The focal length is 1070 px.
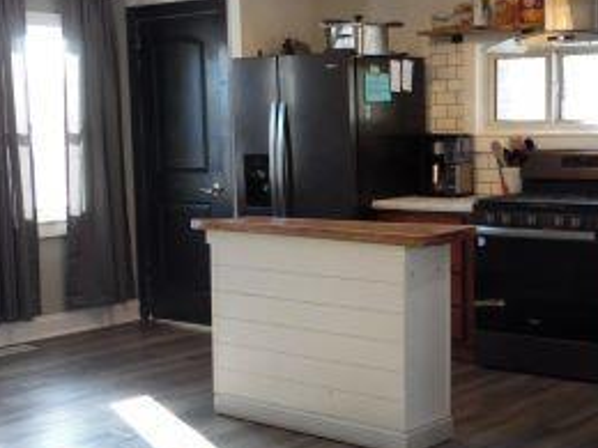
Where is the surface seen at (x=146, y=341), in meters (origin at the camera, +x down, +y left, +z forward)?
(0.73, 0.95, 6.63)

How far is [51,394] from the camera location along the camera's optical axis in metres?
5.42

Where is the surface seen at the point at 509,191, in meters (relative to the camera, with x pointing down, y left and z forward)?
(-0.19, -1.24, 6.30)

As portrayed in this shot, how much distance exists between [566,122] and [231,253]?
7.77ft

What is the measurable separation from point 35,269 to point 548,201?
3106mm

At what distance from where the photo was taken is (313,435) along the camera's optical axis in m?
4.55

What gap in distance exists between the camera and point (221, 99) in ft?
22.1

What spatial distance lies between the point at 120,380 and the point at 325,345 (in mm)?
1613

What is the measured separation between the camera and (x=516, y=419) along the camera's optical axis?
4.73 m

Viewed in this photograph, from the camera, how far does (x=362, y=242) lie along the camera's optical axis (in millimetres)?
4253

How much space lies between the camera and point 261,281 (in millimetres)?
4702

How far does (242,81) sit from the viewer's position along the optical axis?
6.52 meters

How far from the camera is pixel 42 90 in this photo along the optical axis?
6.72 meters

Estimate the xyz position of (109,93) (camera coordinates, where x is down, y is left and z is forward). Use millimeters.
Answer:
(-833, 1208, 6894)

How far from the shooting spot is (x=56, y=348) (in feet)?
21.3

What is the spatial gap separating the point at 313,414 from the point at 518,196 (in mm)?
1998

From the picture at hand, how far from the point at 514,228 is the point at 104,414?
2.26 metres

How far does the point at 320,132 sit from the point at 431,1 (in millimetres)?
1158
